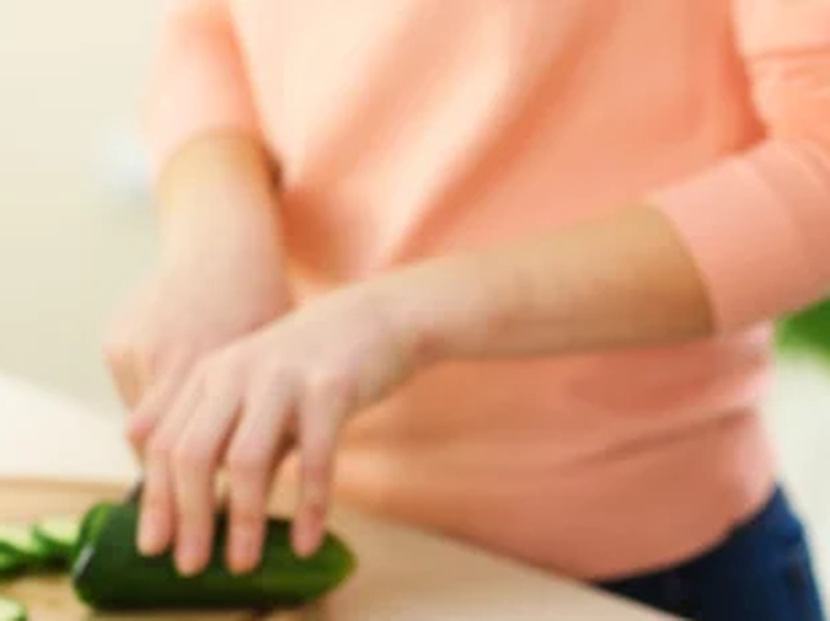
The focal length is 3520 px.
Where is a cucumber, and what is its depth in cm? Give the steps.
Pixel: (210, 587)
Edge pixels: (73, 563), (349, 574)
Apparent size = √((349 - 73)² + (574 - 563)²) = 276 px
Physical size ≈ 13.1 cm
Depth = focal length · physical size / apparent size = 3520 · 13.1 / 276 = 167.1 cm
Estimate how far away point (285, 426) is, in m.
1.663
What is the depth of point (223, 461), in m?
1.671
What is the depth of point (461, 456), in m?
1.845
